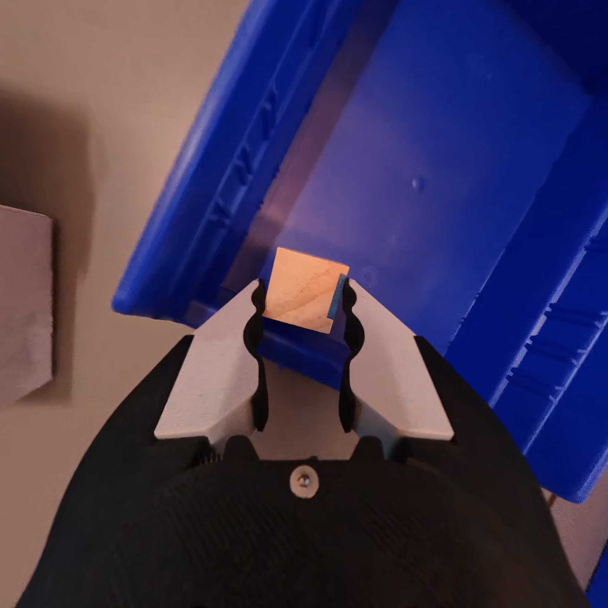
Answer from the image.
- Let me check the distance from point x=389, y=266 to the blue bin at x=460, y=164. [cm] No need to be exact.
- Point x=389, y=266 and the blue bin at x=460, y=164 are 9 centimetres apart.
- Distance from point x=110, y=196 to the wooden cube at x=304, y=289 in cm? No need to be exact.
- The distance of the wooden cube at x=304, y=289 from point x=110, y=196 is about 14 centimetres.
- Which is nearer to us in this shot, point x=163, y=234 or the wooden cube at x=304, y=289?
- Checking point x=163, y=234 against the wooden cube at x=304, y=289, the one with less depth is point x=163, y=234.
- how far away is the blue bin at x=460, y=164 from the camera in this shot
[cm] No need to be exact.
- The picture puts the blue bin at x=460, y=164 at a depth of 19 centimetres.
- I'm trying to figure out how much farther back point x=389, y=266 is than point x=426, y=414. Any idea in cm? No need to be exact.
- The front-to-back separation from point x=426, y=414 back to point x=389, y=266 is 13 centimetres.
